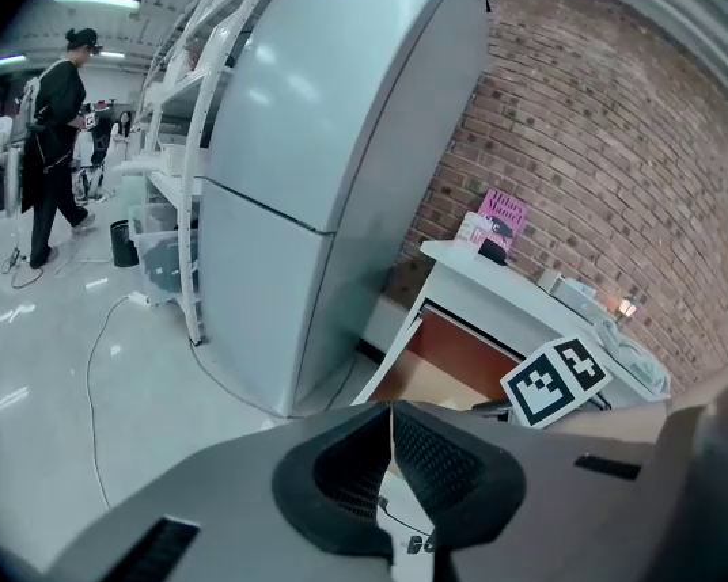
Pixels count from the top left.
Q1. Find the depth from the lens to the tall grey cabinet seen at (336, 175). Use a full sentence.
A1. The depth of the tall grey cabinet seen at (336, 175) is 30.7 cm.

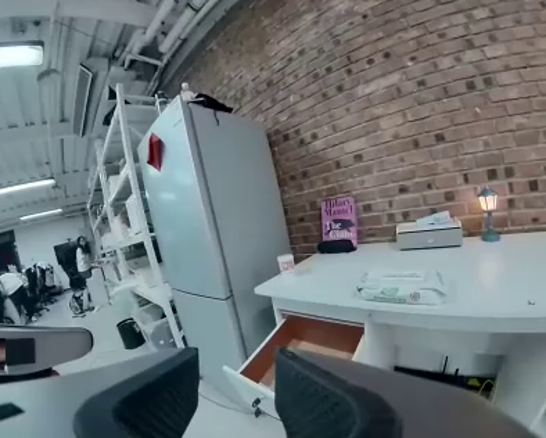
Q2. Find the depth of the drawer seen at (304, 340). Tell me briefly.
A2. The depth of the drawer seen at (304, 340) is 68.9 cm.

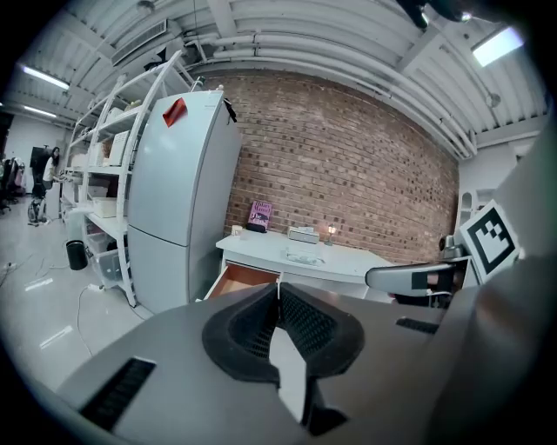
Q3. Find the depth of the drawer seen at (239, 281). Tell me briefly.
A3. The depth of the drawer seen at (239, 281) is 70.6 cm.

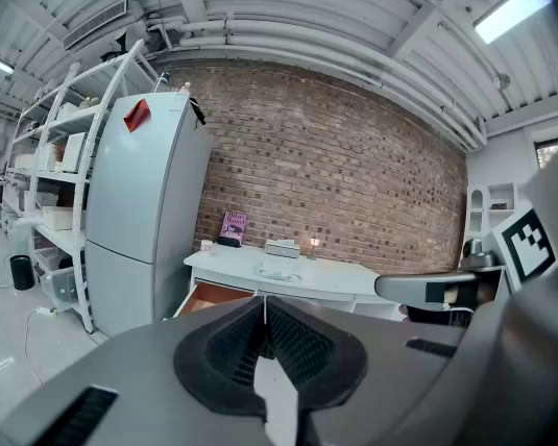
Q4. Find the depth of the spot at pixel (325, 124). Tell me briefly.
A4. The depth of the spot at pixel (325, 124) is 127.0 cm.

